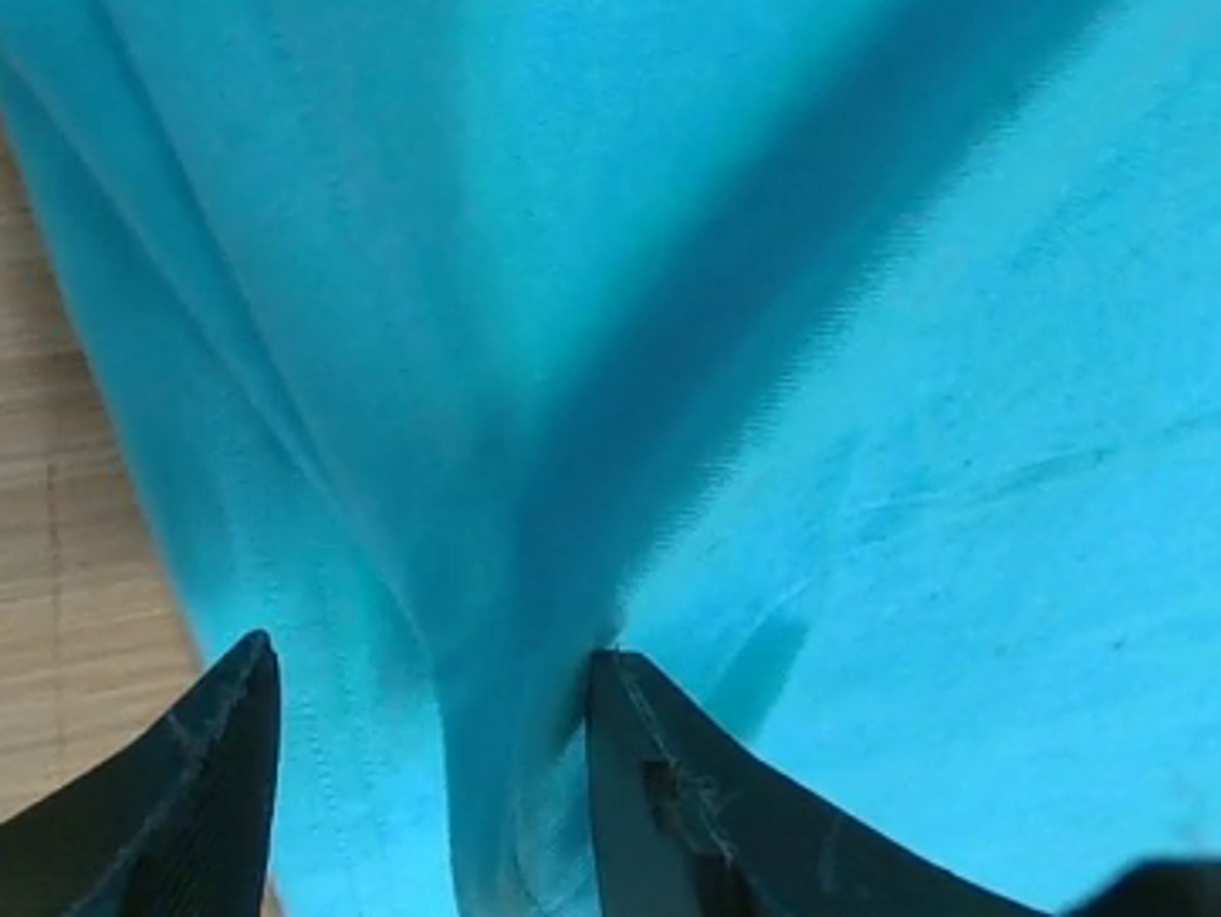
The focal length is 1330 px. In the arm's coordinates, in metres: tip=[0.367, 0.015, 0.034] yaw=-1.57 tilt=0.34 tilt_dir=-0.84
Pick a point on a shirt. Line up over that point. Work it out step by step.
Shirt: at (1009, 187)
Where the gripper would land: (409, 578)
Gap right in the image: about 0.070 m
Gap up in the image: about 0.043 m
Image right, in the arm's axes = (cos(yaw), sin(yaw)) = (cos(-1.57), sin(-1.57)) = (0.001, -1.000)
Image up, in the arm's axes = (-sin(yaw), cos(yaw)) = (1.000, 0.001)
Move = gap right * image right + gap up * image up = 0.070 * (0.001, -1.000) + 0.043 * (1.000, 0.001) = (0.043, -0.070) m
Target = tip + move = (0.367, 0.015) + (0.043, -0.070) = (0.410, -0.055) m
Distance to move = sqrt(0.043^2 + (-0.070)^2) = 0.082 m
Already lined up (within 0.02 m)? 0.082 >= 0.02, so no
